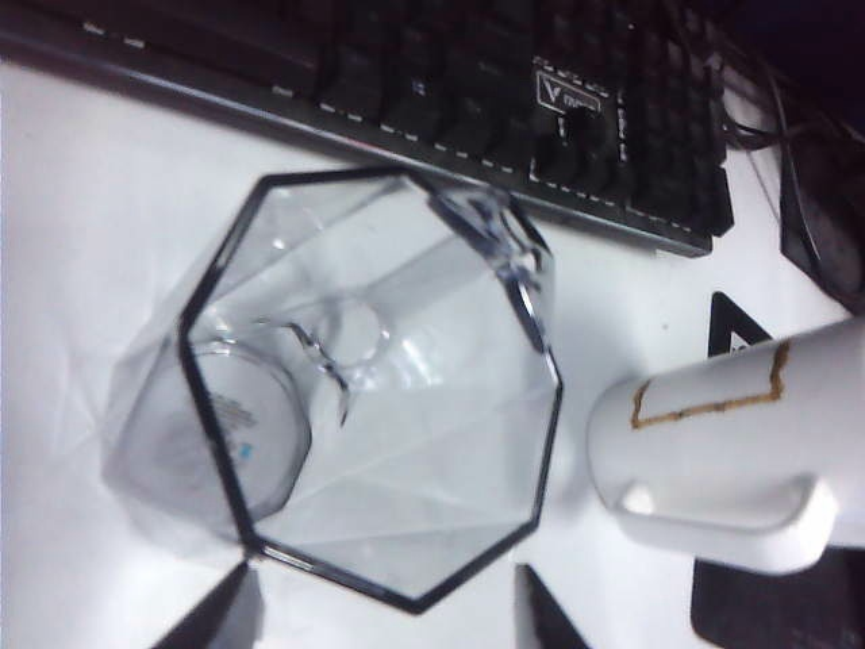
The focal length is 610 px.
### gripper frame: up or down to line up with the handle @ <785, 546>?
down

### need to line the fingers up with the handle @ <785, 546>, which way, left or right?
right

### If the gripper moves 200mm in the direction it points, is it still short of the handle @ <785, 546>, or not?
nope

